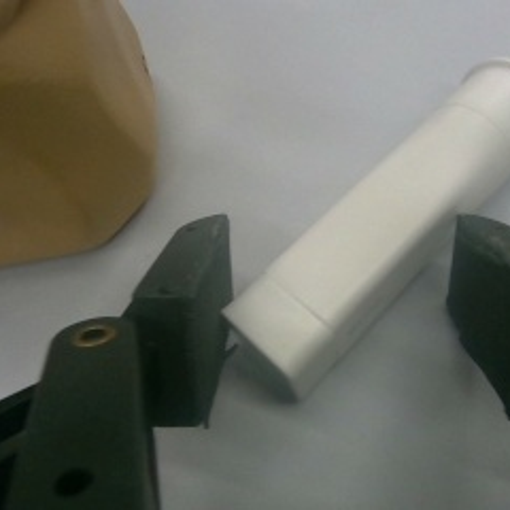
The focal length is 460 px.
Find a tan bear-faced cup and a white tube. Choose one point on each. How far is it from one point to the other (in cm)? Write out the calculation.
Tan bear-faced cup: pixel (7, 122), depth ~ 7.5 cm
White tube: pixel (311, 304), depth ~ 8.4 cm
Offset across the image ~ 5.9 cm
Depth offset = 8.4 - 7.5 = 0.9 cm
Total distance = sqrt(offset across the image**2 + depth offset**2) = sqrt(5.9**2 + 0.9**2) = 6.0 cm
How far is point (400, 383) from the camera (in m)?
0.10
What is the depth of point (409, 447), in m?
0.09
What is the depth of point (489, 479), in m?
0.09
